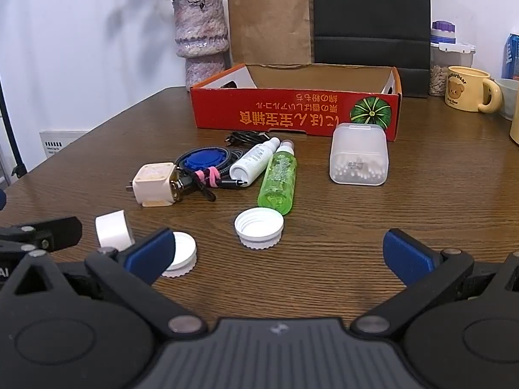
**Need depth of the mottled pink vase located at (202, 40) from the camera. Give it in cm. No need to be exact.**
70 centimetres

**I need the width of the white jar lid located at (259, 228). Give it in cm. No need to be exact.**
4 centimetres

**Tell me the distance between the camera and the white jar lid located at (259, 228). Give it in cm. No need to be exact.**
26 centimetres

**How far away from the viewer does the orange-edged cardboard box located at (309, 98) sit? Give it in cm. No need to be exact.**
45 centimetres

